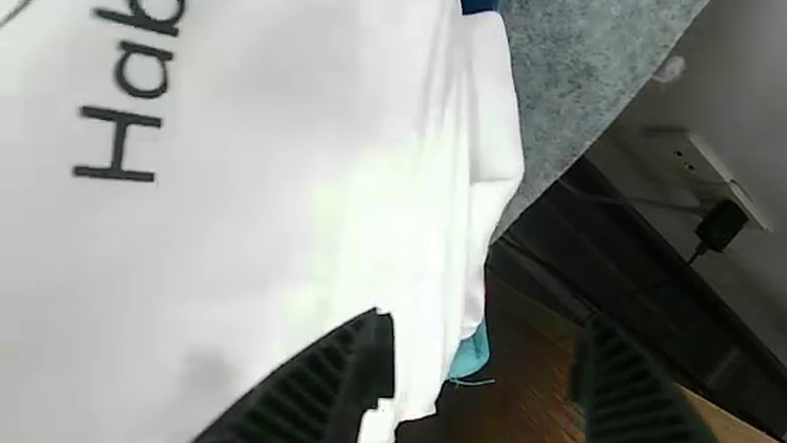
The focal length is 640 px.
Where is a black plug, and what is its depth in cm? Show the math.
Position in the image: (720, 225)
Edges: (700, 223), (727, 246)
Size in the image = sqrt((727 - 700)**2 + (246 - 223)**2) = 35 px
Physical size ~ 4.5 cm
Distance from the camera = focal length * physical size / size in the image = 640 * 4.5 / 35 = 82.3 cm
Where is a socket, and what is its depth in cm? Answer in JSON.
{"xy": [698, 165], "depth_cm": 83.3}
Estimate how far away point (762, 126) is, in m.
0.695
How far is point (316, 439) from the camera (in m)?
0.097
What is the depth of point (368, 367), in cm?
11.9
